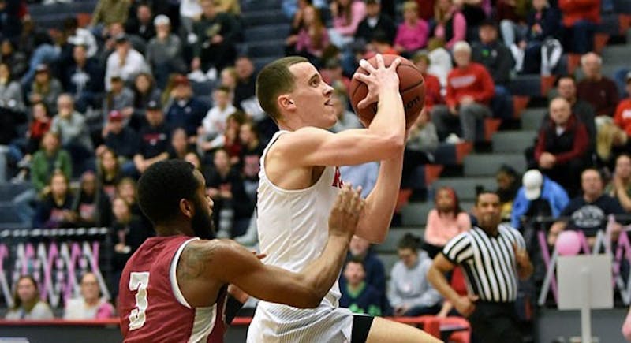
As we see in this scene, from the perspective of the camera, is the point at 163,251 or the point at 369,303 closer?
the point at 163,251

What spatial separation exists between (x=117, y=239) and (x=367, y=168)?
10.3 ft

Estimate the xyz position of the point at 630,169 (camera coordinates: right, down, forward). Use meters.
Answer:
(3.05, -0.02, 12.97)

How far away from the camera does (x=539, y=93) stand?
51.8 feet

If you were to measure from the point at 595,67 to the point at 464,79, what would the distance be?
150 cm

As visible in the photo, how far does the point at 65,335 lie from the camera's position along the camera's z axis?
1009 cm

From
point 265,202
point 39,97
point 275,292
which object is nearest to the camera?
point 275,292

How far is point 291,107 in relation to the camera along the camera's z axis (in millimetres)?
6152

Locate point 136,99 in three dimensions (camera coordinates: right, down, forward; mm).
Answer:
(-2426, -975, 18219)

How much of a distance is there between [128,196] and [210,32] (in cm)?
395

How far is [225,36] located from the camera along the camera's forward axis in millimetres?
18578

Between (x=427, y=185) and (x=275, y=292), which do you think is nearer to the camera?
(x=275, y=292)

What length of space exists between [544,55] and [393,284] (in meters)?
3.89

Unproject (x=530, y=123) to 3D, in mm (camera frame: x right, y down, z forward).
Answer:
(2506, -561, 15641)

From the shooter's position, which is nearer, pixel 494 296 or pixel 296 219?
pixel 296 219

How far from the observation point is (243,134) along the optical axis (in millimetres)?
15453

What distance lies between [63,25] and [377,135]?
1616cm

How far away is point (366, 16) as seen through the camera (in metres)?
17.3

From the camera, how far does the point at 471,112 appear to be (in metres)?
15.1

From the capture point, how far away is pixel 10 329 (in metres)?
10.4

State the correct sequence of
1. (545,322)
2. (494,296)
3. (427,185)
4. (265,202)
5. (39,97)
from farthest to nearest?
1. (39,97)
2. (427,185)
3. (545,322)
4. (494,296)
5. (265,202)

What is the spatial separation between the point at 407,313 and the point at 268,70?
7184 millimetres

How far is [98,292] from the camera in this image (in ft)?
46.6
